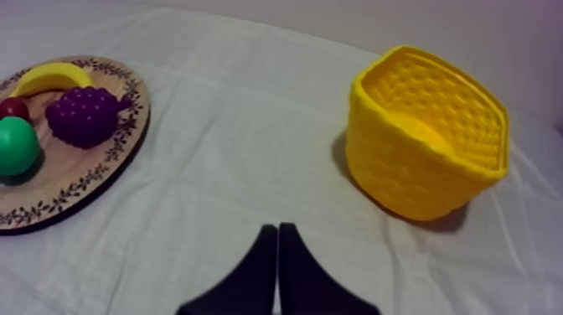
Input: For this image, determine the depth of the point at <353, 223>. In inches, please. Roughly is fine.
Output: ~12 inches
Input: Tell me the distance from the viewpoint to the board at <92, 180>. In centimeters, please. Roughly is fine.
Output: ~27 centimeters
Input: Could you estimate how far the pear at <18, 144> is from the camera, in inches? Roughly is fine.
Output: ~9 inches
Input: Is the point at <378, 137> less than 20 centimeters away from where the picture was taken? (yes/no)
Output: no
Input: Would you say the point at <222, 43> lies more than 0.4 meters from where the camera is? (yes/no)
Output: yes
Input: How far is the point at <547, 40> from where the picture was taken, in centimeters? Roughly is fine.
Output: ~49 centimeters
